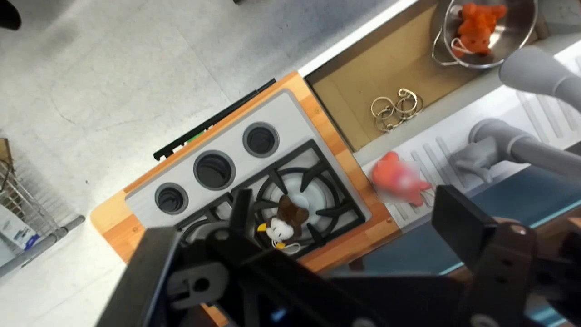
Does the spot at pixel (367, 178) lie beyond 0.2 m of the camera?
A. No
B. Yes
B
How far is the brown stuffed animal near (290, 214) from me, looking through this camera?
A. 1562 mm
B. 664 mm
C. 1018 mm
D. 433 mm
D
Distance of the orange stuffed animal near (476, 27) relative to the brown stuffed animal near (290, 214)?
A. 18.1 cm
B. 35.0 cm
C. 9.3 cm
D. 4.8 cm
B
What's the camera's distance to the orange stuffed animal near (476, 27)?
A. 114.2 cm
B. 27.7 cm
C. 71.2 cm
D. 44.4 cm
D
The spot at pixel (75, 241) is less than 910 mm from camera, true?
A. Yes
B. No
B
